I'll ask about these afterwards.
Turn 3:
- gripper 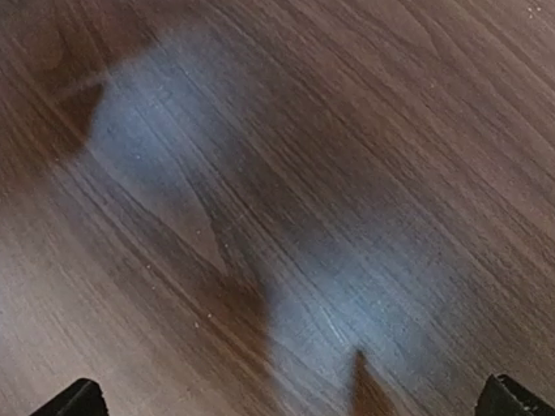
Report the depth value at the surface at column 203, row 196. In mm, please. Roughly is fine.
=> 238
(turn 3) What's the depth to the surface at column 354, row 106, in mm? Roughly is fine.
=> 249
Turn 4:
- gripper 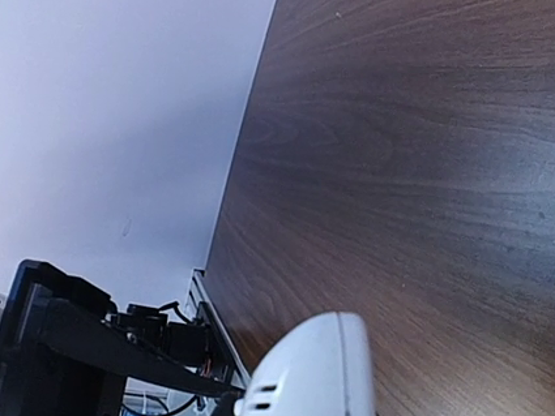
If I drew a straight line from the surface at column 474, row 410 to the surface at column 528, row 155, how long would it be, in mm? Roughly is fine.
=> 132
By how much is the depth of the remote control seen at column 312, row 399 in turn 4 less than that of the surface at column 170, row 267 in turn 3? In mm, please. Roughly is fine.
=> 158
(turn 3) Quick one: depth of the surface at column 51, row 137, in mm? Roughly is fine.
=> 250
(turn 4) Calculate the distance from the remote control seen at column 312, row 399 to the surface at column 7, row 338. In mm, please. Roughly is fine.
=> 140
